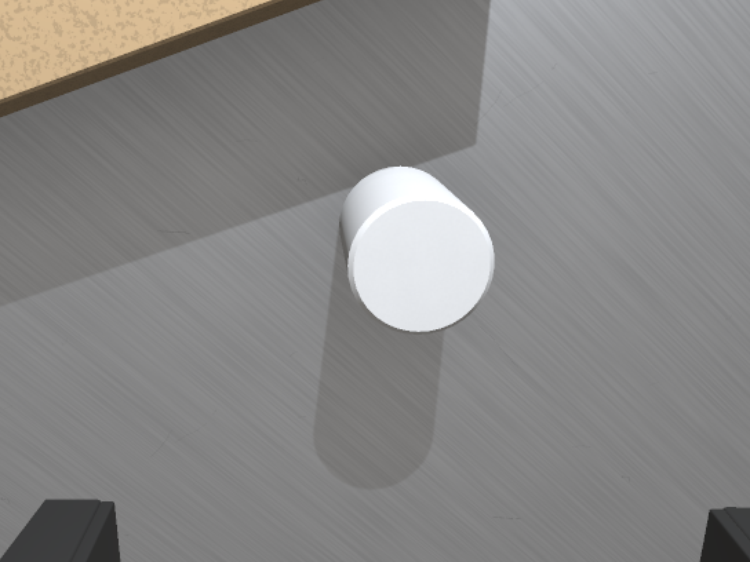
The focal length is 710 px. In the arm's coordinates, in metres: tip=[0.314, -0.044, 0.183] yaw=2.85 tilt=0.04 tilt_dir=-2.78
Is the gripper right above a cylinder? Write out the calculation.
Cylinder: pixel (414, 251)
Going straight down, the gripper lands at: (347, 254)
Gap right in the image ≈ 0.014 m
Gap up in the image ≈ 0.014 m
Image right, in the arm's axes = (cos(yaw), sin(yaw)) = (cos(2.85), sin(2.85)) = (-0.958, 0.287)
Image up, in the arm's axes = (-sin(yaw), cos(yaw)) = (-0.287, -0.958)
Move = gap right · image right + gap up · image up = 0.014 · (-0.958, 0.287) + 0.014 · (-0.287, -0.958) = (-0.017, -0.009) m
New position = tip + move = (0.314, -0.044) + (-0.017, -0.009) = (0.297, -0.053) m
Distance to move = √((-0.017)² + (-0.009)²) = 0.019 m
Lined up (within 0.02 m)? 0.019 < 0.02, so yes
